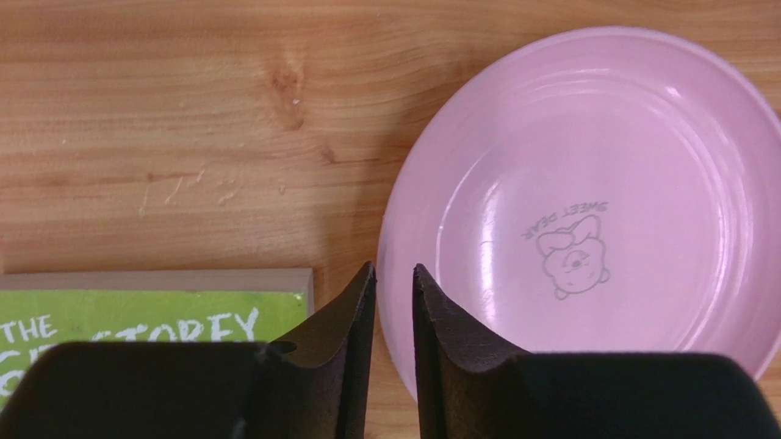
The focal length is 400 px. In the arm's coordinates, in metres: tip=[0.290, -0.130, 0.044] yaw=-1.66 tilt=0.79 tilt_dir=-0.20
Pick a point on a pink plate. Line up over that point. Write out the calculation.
Pink plate: pixel (584, 212)
Going straight down, the gripper lands at: (389, 263)
Error right in the picture ≈ 0.094 m
Error up in the picture ≈ 0.022 m
Picture right, in the arm's axes = (cos(yaw), sin(yaw)) = (cos(-1.66), sin(-1.66)) = (-0.089, -0.996)
Picture up, in the arm's axes = (-sin(yaw), cos(yaw)) = (0.996, -0.089)
Move = error right × picture right + error up × picture up = 0.094 × (-0.089, -0.996) + 0.022 × (0.996, -0.089) = (0.014, -0.096) m
New position = tip + move = (0.290, -0.130) + (0.014, -0.096) = (0.304, -0.226) m
Length of the move = √(0.014² + (-0.096)²) = 0.097 m
Lined up already (within 0.02 m)? 0.097 ≥ 0.02, so no
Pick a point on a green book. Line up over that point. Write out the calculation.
Green book: pixel (204, 305)
Going straight down, the gripper lands at: (389, 263)
Error right in the picture ≈ -0.071 m
Error up in the picture ≈ -0.013 m
Picture right, in the arm's axes = (cos(yaw), sin(yaw)) = (cos(-1.66), sin(-1.66)) = (-0.089, -0.996)
Picture up, in the arm's axes = (-sin(yaw), cos(yaw)) = (0.996, -0.089)
Move = error right × picture right + error up × picture up = -0.071 × (-0.089, -0.996) + (-0.013) × (0.996, -0.089) = (-0.007, 0.072) m
New position = tip + move = (0.290, -0.130) + (-0.007, 0.072) = (0.283, -0.058) m
Length of the move = √((-0.007)² + 0.072²) = 0.072 m
Lined up already (within 0.02 m)? 0.072 ≥ 0.02, so no
